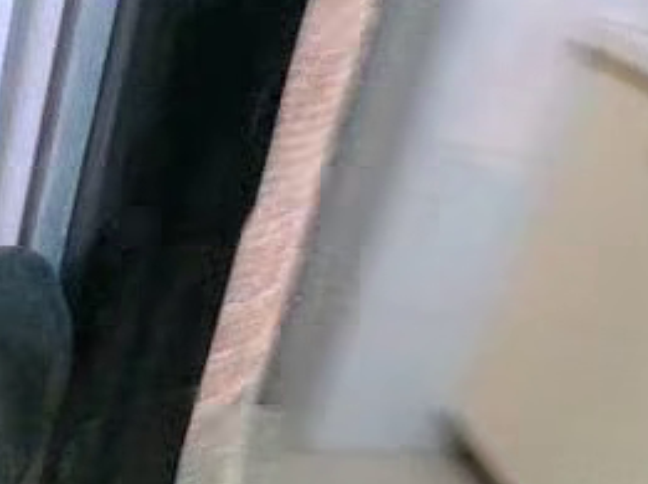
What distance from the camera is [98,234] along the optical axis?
0.305ft

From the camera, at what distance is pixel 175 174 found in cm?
9.3

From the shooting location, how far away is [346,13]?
89 mm

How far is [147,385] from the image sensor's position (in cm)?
9.9

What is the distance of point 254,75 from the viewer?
0.09 meters

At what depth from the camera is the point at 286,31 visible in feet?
0.29

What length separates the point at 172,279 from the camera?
0.10 meters

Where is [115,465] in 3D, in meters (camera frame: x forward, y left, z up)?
(0.101, 0.021, -0.022)

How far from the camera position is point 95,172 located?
3.64 inches

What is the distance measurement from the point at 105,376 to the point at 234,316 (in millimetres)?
14

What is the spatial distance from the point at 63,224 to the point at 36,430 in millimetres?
19

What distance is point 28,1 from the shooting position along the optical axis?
8.9 cm

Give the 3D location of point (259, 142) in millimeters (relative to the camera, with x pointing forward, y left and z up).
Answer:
(92, 6, 9)

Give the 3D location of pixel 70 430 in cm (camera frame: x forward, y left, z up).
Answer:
(10.3, 2.6, -1.9)
